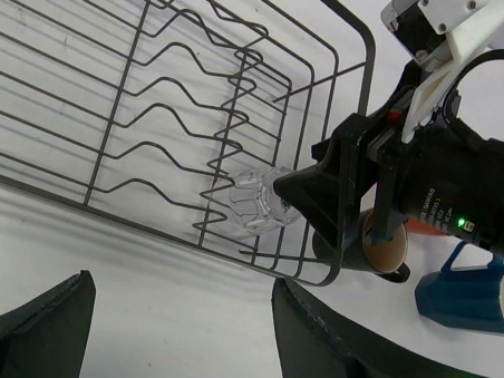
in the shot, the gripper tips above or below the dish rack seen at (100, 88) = below
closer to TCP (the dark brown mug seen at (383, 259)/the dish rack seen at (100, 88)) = dish rack
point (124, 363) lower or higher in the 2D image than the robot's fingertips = lower
